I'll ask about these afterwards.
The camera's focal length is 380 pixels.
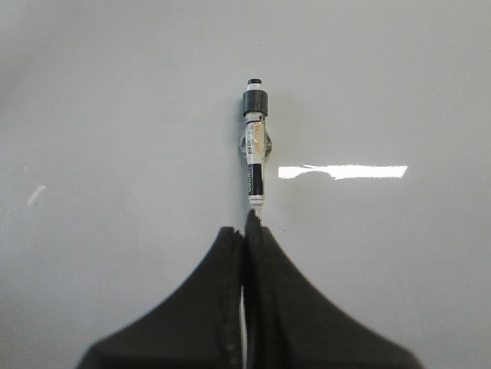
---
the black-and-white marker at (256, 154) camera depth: 34.0 cm
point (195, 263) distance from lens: 35.5 cm
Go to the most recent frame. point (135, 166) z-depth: 36.7 cm
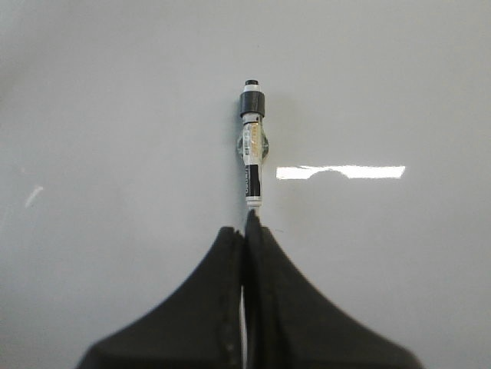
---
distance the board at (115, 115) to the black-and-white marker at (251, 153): 14.3 cm
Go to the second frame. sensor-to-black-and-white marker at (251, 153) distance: 34.0 cm
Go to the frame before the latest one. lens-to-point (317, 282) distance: 34.9 cm
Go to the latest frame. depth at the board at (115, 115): 37.3 cm
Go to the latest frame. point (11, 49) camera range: 38.5 cm
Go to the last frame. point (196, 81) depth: 37.5 cm
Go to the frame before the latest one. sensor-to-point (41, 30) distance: 38.7 cm
